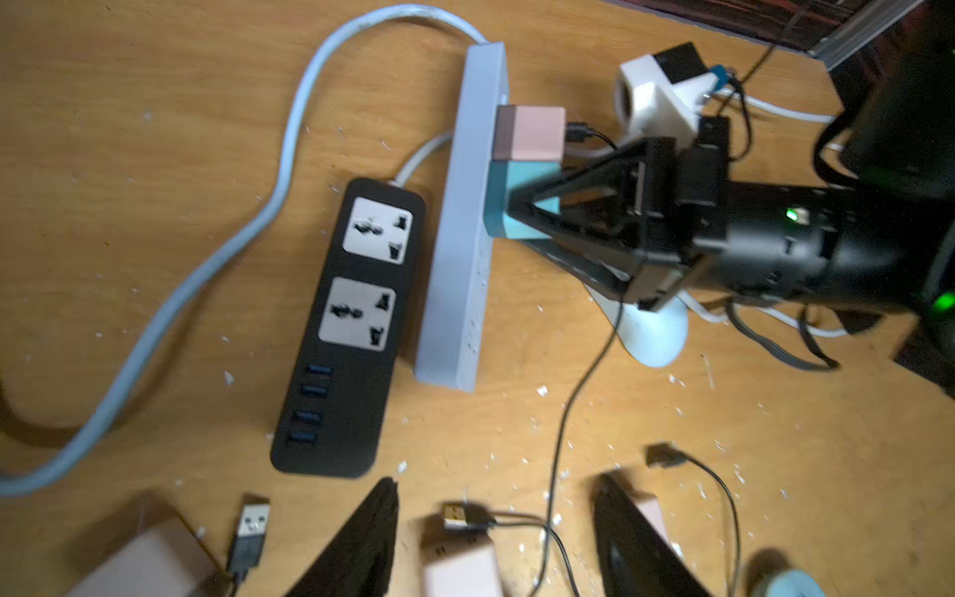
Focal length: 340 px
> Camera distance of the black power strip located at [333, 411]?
0.169m.
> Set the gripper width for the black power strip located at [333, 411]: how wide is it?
0.047m.
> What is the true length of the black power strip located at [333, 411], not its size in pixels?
0.154m.
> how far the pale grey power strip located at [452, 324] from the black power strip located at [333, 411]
0.073m.
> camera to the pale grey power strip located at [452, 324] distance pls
0.187m.
